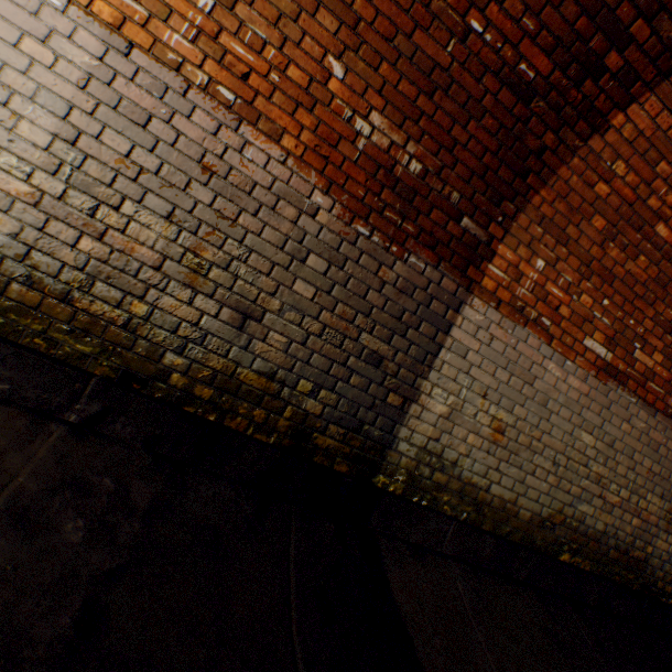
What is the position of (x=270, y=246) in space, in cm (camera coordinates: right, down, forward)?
(-40, -55, 216)

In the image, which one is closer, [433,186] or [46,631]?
[46,631]

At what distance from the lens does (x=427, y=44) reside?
229 centimetres

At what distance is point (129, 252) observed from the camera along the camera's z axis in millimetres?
1907

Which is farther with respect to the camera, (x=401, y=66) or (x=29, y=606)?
(x=401, y=66)

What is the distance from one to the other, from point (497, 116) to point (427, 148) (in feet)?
1.86

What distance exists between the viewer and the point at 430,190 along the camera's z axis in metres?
2.49

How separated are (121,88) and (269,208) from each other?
95cm

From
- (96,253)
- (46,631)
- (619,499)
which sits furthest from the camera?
(619,499)

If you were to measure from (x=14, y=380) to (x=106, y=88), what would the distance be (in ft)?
5.10

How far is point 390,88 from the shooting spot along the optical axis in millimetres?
2313

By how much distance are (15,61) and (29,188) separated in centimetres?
61

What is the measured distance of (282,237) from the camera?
2.18m

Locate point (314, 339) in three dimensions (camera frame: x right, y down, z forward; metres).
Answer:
(-0.14, 0.03, 2.28)

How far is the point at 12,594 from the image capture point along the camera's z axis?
108 cm

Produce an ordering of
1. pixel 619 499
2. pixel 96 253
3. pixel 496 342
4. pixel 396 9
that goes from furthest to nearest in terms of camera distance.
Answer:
pixel 619 499
pixel 496 342
pixel 396 9
pixel 96 253

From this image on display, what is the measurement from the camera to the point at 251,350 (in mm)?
2143

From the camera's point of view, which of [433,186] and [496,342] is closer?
[433,186]

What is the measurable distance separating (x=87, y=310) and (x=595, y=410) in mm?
3947

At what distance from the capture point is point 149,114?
191cm

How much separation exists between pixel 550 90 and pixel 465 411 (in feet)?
7.70

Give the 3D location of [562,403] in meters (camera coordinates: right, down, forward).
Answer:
(1.93, 0.58, 3.03)

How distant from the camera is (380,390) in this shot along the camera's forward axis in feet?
8.03
